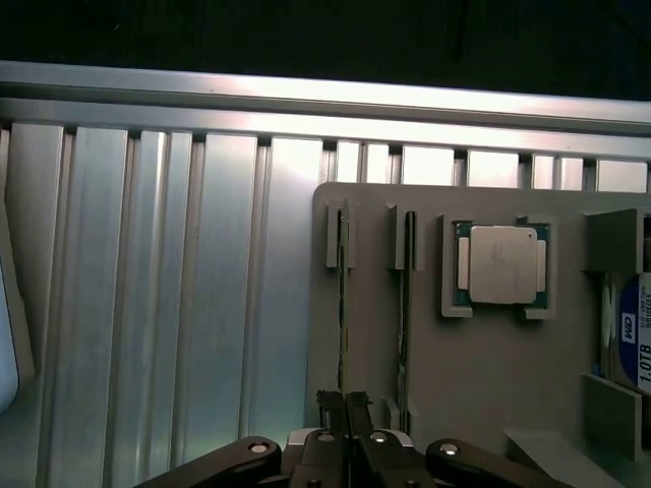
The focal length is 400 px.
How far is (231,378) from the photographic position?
237 millimetres

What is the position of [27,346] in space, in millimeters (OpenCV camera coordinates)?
(-162, 53, 216)

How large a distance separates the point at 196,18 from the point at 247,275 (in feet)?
3.654

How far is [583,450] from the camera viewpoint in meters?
0.229

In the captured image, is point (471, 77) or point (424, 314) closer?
point (424, 314)

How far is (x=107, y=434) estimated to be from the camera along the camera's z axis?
0.774 feet

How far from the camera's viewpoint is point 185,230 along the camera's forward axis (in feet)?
0.790

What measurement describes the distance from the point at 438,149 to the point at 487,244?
66mm

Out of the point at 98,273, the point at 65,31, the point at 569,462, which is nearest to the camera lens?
the point at 569,462

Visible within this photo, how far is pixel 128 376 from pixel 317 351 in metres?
0.115

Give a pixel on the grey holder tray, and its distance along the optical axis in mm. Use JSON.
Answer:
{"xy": [488, 377], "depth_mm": 230}

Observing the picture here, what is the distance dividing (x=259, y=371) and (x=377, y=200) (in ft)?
0.401

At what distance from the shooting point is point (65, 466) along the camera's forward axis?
235 millimetres

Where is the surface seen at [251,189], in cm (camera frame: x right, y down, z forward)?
(-4.4, -3.6, 24.1)

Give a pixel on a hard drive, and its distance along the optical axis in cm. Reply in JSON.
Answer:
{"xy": [631, 337], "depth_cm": 20.4}

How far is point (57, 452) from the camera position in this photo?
9.26 inches

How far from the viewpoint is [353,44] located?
42.96 inches

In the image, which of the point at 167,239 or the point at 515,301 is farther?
the point at 167,239

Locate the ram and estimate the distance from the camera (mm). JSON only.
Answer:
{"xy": [344, 295], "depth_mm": 227}

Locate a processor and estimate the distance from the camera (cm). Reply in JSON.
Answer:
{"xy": [502, 264], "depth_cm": 21.9}

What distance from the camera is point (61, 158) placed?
24.0 centimetres
